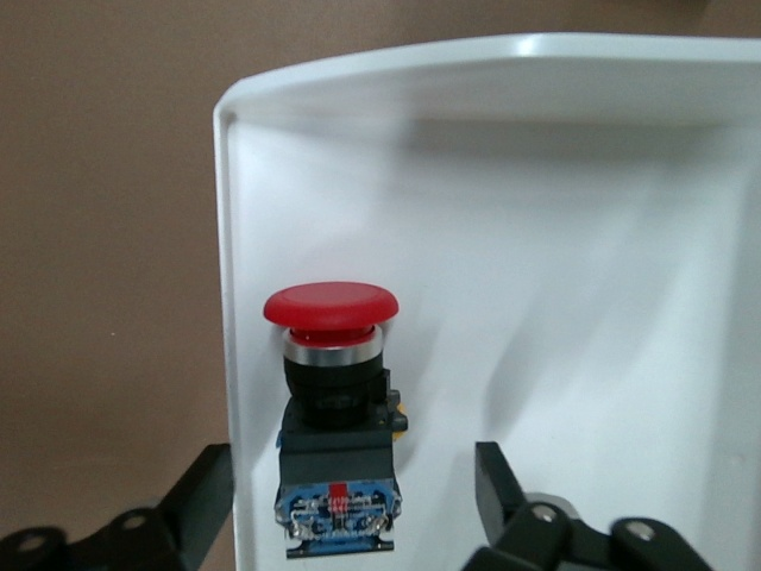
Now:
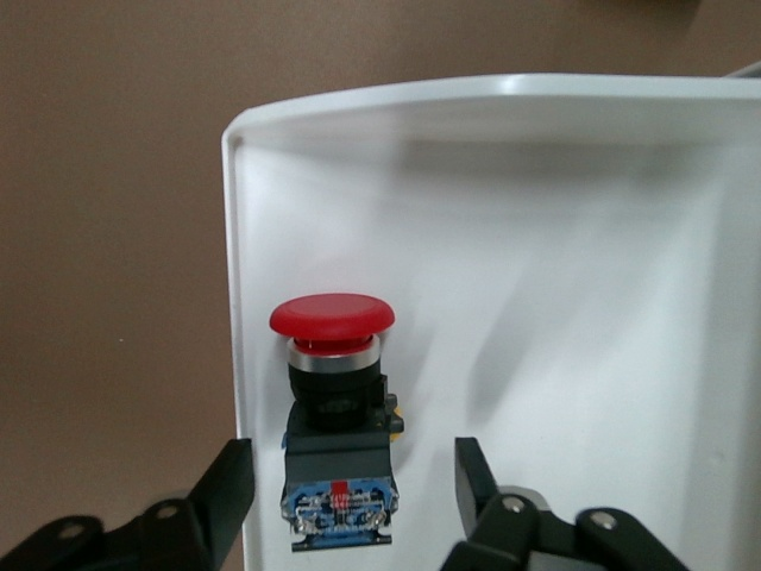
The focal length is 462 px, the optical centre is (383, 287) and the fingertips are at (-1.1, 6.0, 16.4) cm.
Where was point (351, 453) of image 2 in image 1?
[351, 453]
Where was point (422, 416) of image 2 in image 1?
[427, 415]
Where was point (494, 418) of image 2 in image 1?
[508, 422]
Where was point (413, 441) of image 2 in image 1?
[417, 441]
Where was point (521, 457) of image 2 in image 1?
[537, 463]
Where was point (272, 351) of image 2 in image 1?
[265, 343]
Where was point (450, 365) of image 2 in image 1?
[455, 360]
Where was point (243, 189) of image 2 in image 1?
[236, 169]
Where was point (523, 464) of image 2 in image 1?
[540, 470]
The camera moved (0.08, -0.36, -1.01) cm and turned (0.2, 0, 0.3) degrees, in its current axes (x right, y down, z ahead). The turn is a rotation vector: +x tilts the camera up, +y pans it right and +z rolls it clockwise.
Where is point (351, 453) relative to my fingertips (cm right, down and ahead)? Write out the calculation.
In image 1: (351, 453)
Lens distortion: small
Corrected for the turn = (351, 453) rotated by (-0.2, 0, -0.3) degrees = (352, 455)
Shift in y = 455 - 453 = 2 px, too small to triangulate
Estimated depth: about 14.3 cm
Right of the camera = (x - centre x) * depth / focal length = (351 - 383) * 14.3 / 462 = -1.0 cm
Down from the camera = (y - centre y) * depth / focal length = (453 - 287) * 14.3 / 462 = 5.1 cm
Offset = (right, down, depth) - fingertips = (-1.0, 5.1, 14.3) - (-1.1, 6.0, 16.4) = (0.1, -0.9, -2.1) cm
Would closing now pinch that exact spot? maybe
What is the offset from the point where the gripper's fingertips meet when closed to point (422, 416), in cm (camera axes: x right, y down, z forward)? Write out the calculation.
In image 1: (427, 415)
Lens distortion: small
Corrected for the turn = (427, 415) rotated by (-0.2, 0, -0.3) degrees = (428, 417)
Shift in x = 428 - 422 = 6 px, too small to triangulate
Estimated depth: about 18.0 cm
Right of the camera = (x - centre x) * depth / focal length = (422 - 383) * 18.0 / 462 = 1.5 cm
Down from the camera = (y - centre y) * depth / focal length = (416 - 287) * 18.0 / 462 = 5.0 cm
Offset = (right, down, depth) - fingertips = (1.5, 5.0, 18.0) - (-1.1, 6.0, 16.4) = (2.6, -1.0, 1.6) cm
Would closing now pinch that exact spot? no
